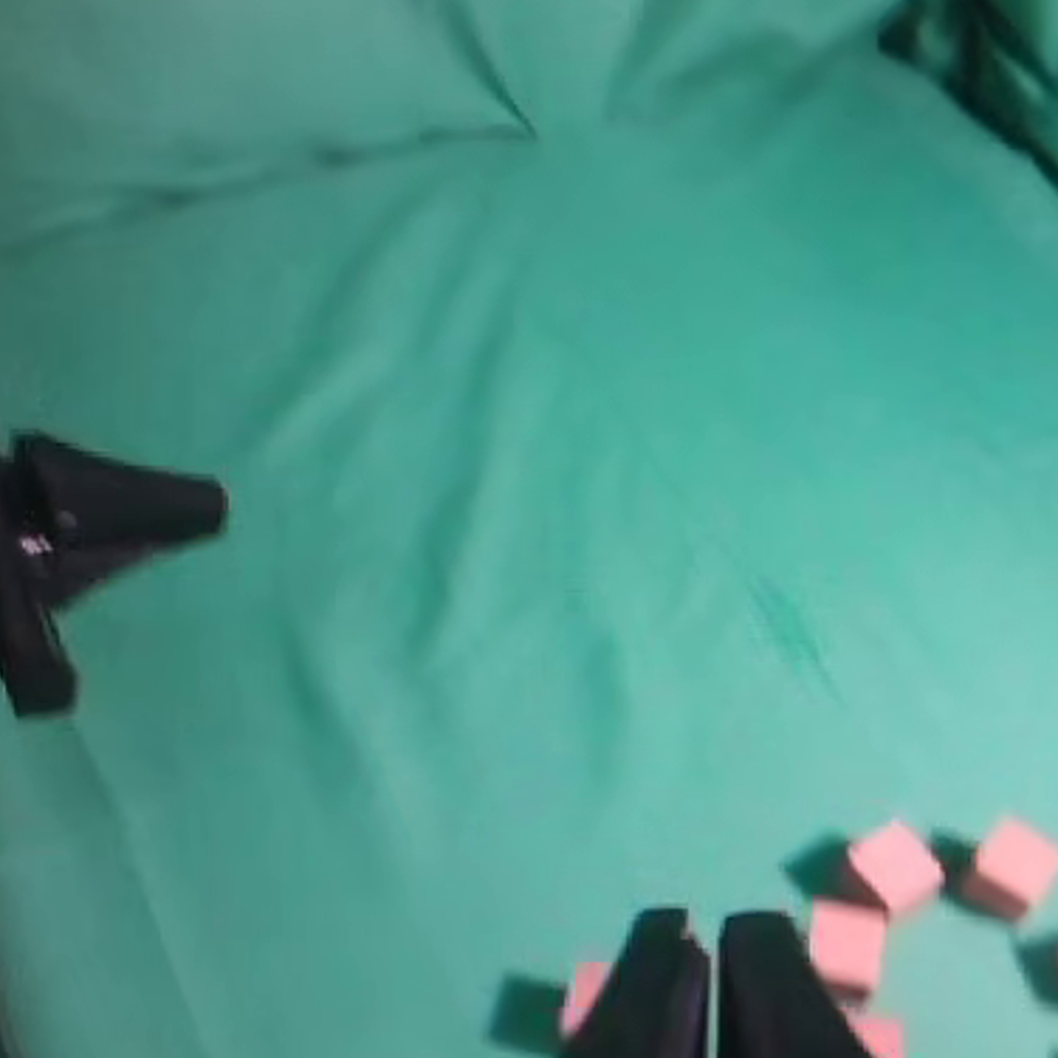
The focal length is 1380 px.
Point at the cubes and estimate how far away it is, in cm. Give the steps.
Position in the image: (1014, 867)
Opposite edges: (986, 909), (1037, 832)
Size in the image = sqrt((1037 - 986)**2 + (909 - 832)**2) = 92 px
True size ~ 4.0 cm
Depth = focal length * true size / size in the image = 1380 * 4.0 / 92 = 60.0 cm
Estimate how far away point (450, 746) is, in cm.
63.2
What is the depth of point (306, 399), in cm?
76.9
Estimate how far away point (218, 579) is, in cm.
68.6
